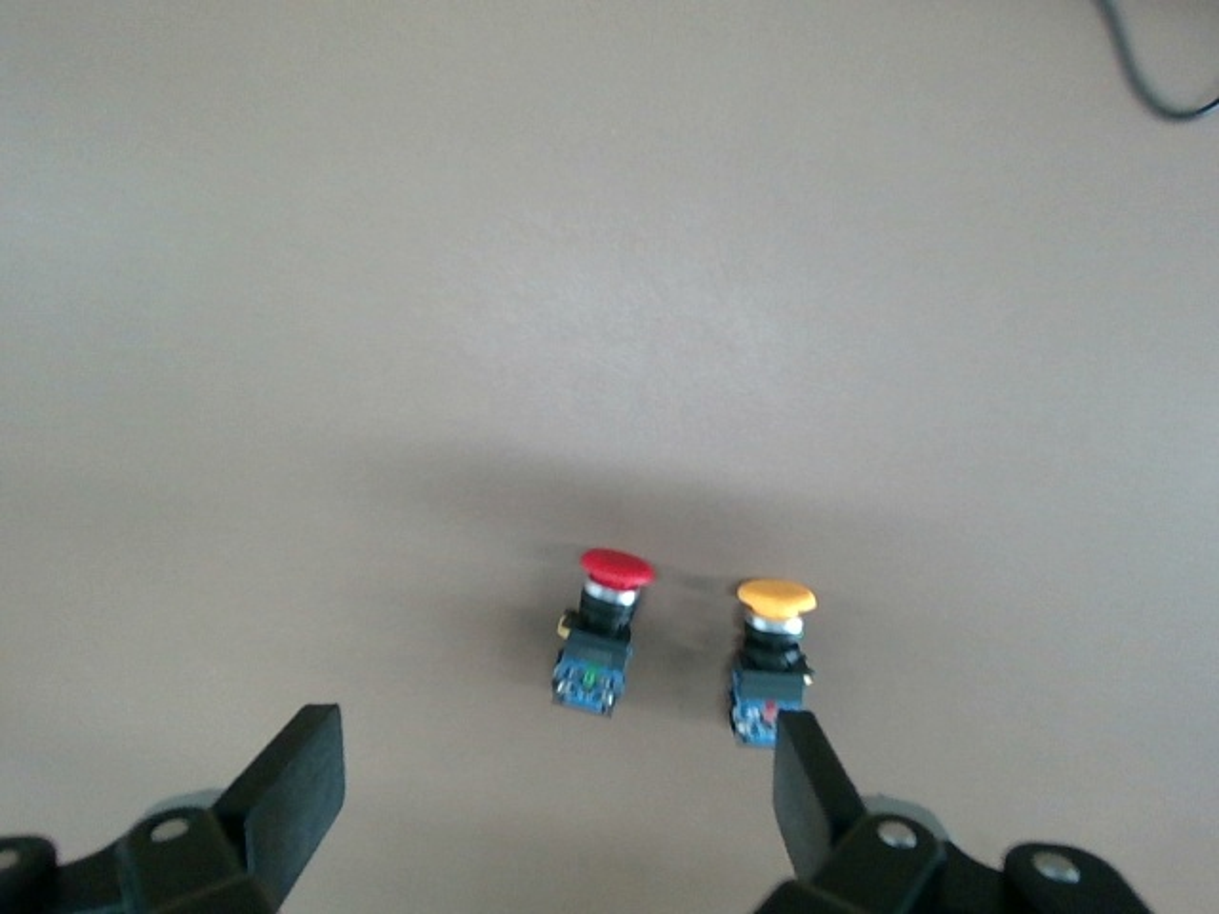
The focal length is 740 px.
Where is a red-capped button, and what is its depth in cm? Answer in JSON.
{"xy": [616, 570], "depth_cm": 36.5}
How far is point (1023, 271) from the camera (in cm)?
37.3
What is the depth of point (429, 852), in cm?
41.0
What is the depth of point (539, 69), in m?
0.37
